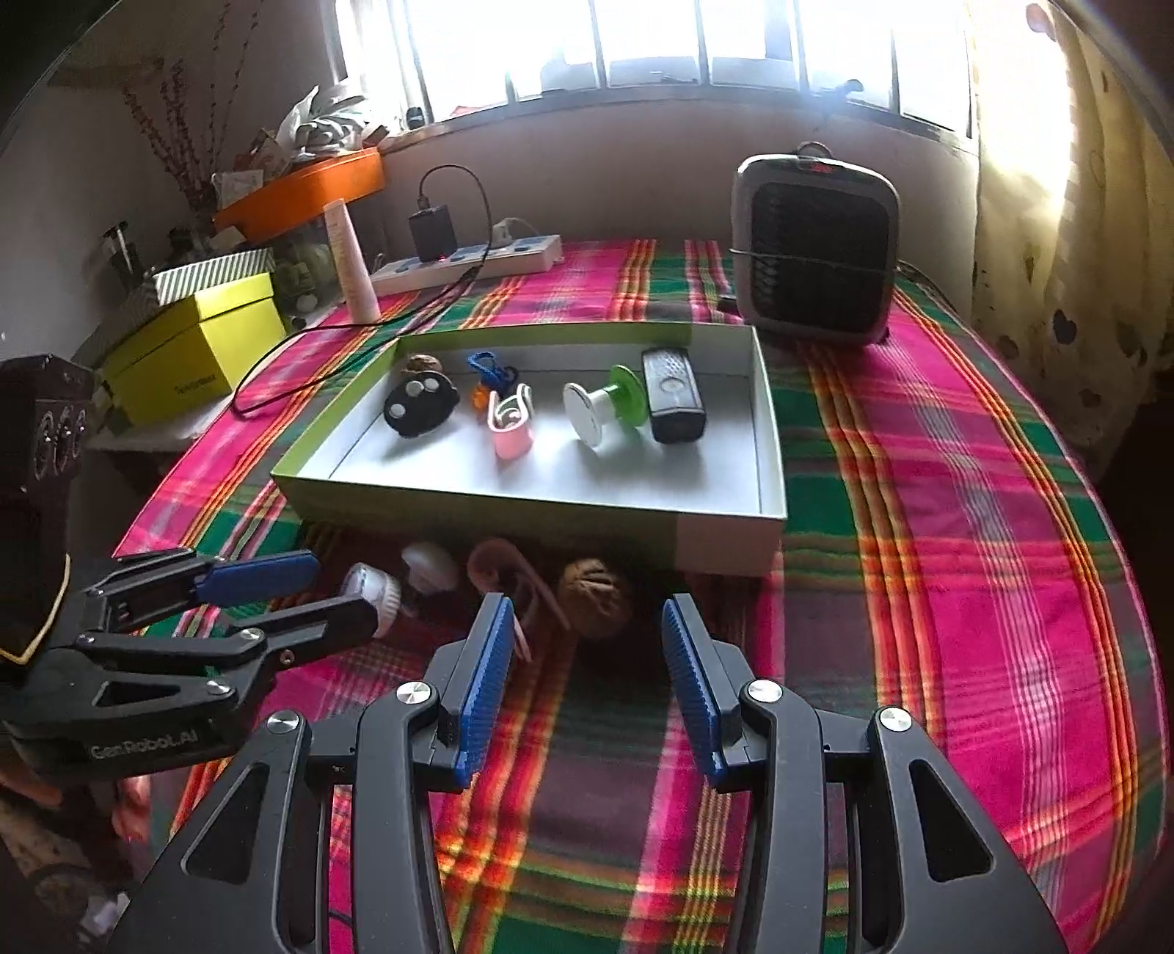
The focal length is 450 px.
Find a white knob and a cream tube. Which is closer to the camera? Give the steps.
White knob: at (430, 566), depth ≈ 16.4 cm
Cream tube: at (353, 265), depth ≈ 38.1 cm
Compare the depths: 16.4 < 38.1
Closer to the camera: white knob
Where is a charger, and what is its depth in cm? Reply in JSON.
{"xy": [432, 234], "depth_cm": 46.0}
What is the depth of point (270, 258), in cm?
44.6
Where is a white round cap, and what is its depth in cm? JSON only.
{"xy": [375, 588], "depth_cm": 15.8}
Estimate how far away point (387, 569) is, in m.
0.19
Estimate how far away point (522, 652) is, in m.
0.15
